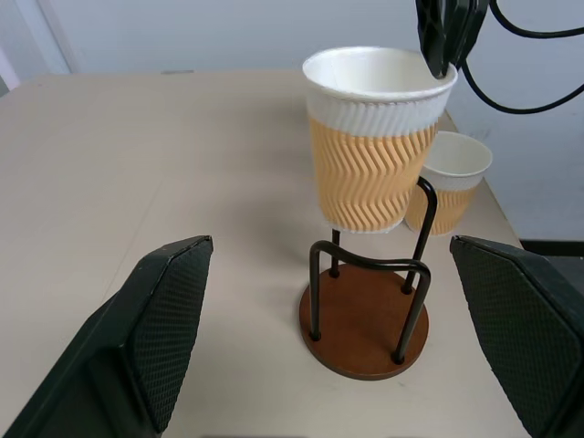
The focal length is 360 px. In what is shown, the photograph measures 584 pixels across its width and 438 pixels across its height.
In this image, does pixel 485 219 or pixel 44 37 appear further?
pixel 44 37

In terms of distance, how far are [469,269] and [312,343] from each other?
20.9 centimetres

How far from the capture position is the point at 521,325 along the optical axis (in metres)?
0.071

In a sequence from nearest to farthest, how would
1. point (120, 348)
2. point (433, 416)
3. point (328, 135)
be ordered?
1. point (120, 348)
2. point (328, 135)
3. point (433, 416)

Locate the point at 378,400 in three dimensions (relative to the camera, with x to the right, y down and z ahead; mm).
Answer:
(61, 129, 256)

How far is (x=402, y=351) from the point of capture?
0.261m

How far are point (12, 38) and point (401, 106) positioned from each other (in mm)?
998

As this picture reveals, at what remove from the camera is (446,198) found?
0.326 meters

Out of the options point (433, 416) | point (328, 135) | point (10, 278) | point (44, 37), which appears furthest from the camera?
point (44, 37)

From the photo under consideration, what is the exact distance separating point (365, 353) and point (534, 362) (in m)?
0.220

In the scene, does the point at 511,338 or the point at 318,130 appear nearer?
the point at 511,338

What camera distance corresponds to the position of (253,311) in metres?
0.310

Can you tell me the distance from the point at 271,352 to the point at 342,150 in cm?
17.5

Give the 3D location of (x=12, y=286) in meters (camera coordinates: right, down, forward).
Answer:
(-0.269, 0.063, 0.339)

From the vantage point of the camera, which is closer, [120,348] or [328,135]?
[120,348]

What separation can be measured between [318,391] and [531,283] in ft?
0.737

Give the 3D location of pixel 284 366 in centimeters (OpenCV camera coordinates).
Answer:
(-0.6, 11.3, 27.5)

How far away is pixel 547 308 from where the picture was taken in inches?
2.52

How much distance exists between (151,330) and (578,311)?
0.247 feet

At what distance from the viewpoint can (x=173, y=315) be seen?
0.075 meters

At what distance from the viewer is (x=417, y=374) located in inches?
10.50

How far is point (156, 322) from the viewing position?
6.7 cm

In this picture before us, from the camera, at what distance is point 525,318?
0.070 meters
